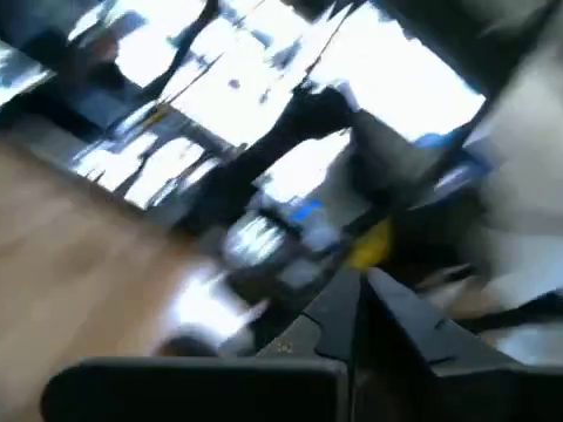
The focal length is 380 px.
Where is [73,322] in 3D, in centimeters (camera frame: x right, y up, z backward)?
(-19.3, -10.4, -36.9)

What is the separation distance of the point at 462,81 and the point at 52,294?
1631mm

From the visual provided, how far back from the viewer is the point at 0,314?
1.095ft

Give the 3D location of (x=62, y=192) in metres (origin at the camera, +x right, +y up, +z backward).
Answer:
(-0.331, 0.028, -0.607)

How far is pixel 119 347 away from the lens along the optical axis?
0.370 metres

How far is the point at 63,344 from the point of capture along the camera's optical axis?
1.118ft

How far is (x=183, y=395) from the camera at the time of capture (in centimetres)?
3.6

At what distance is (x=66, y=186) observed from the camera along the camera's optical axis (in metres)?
0.629

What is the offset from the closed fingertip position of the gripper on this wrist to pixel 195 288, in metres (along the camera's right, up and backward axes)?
(-0.145, -0.095, -0.461)

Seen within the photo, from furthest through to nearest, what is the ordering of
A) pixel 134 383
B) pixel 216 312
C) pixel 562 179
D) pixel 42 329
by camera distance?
pixel 562 179
pixel 216 312
pixel 42 329
pixel 134 383

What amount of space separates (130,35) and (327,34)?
777 mm

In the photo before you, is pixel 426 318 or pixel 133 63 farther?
pixel 133 63

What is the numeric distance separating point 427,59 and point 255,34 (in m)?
0.723

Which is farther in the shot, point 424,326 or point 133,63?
point 133,63

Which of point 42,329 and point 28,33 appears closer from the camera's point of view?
point 42,329

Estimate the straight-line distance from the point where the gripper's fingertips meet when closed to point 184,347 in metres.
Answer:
0.372

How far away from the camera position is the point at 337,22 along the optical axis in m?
1.568

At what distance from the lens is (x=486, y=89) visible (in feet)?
4.977

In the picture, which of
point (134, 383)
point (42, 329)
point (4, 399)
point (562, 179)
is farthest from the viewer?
point (562, 179)

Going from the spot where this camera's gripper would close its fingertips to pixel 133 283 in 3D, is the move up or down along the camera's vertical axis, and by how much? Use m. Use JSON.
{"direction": "down", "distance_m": 0.070}

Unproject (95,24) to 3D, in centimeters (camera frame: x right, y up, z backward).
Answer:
(-68.6, 69.5, -147.0)

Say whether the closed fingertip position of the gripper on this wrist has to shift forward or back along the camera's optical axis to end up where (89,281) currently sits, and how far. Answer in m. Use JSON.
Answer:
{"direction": "forward", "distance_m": 0.335}

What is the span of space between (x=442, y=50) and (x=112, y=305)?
5.258ft

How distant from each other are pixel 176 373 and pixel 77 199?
0.655 meters

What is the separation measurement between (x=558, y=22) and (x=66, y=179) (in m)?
1.721

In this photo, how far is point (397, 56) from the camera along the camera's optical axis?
61.23 inches

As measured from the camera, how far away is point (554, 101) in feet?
4.421
